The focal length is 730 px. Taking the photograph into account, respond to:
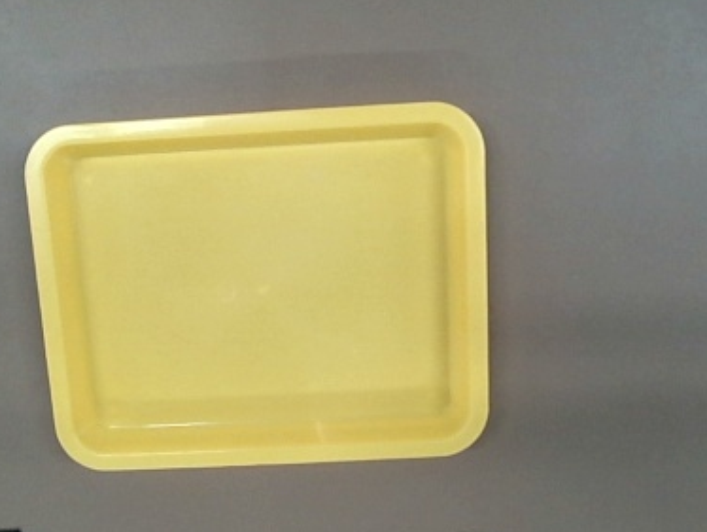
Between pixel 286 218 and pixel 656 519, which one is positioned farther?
pixel 656 519

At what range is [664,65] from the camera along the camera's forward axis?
55.4cm

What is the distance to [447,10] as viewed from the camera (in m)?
0.542

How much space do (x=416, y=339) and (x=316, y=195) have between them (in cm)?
13.7

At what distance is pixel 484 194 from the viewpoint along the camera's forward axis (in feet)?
1.845

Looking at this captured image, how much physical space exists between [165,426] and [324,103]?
284 millimetres

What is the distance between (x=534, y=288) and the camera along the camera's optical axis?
575 millimetres

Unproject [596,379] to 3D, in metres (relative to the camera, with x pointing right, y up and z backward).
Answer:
(0.190, -0.089, -0.588)

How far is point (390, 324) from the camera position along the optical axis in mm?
575

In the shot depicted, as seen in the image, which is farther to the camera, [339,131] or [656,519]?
[656,519]

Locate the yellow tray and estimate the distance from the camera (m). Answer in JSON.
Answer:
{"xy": [267, 294], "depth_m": 0.568}

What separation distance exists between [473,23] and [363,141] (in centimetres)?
11.5

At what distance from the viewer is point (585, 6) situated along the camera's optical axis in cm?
54.6

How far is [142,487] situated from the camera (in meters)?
0.587

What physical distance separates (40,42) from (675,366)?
0.546 meters

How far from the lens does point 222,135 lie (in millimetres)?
531

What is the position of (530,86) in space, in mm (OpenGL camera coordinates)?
(129, 132, -552)
